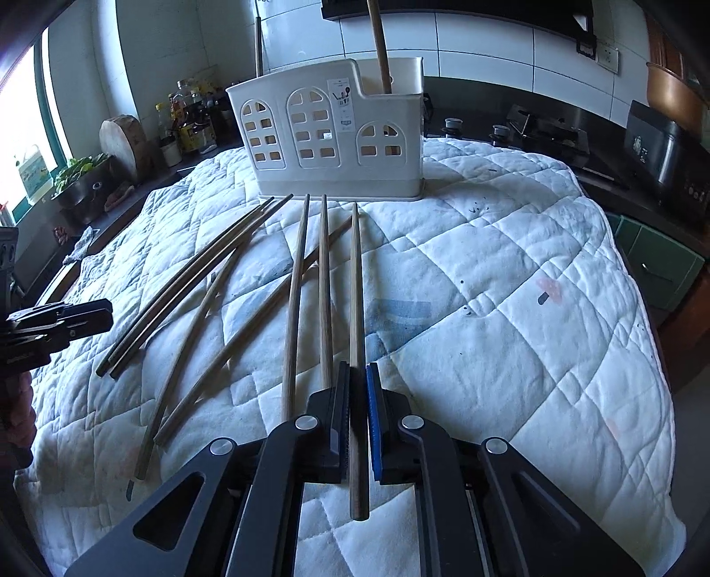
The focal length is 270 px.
I want to know how far the quilt at (488, 289) is from the camera. Measure in cm. Round it. Answer: 17
In this picture, how far from the camera is the spot at (411, 369)? Measure in cm. Round it. Answer: 14
please estimate depth for the chopstick at (357, 355)
Measure in cm. Round it. Answer: 14
Of the spot at (174, 500) and the white holder at (328, 132), which has the smaller depth? Answer: spot at (174, 500)
If I'm looking through this camera, how far away is the spot at (449, 292)? Measure in cm. Round it. Answer: 17
Give the depth of the spot at (312, 365) relative to the camera. Measure in cm. Round it. Answer: 15
